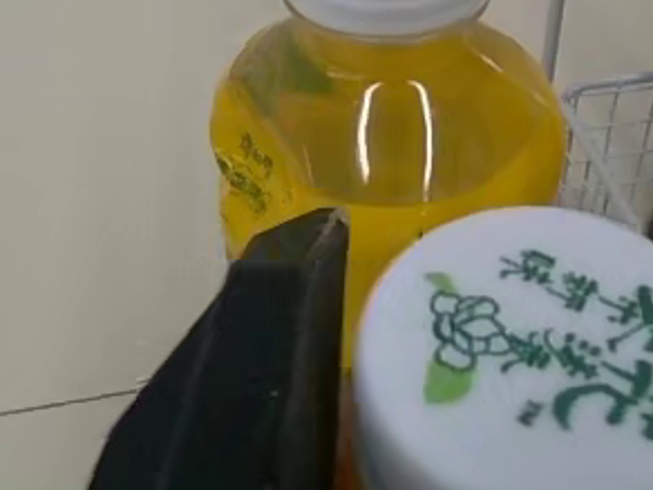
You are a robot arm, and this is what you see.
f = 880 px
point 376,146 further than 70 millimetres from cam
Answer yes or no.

Yes

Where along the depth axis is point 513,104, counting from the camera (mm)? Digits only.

134

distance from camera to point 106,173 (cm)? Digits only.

30.7

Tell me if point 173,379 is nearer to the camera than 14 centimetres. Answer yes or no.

Yes

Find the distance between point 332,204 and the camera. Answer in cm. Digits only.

13.3

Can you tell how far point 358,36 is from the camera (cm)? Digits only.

12.1

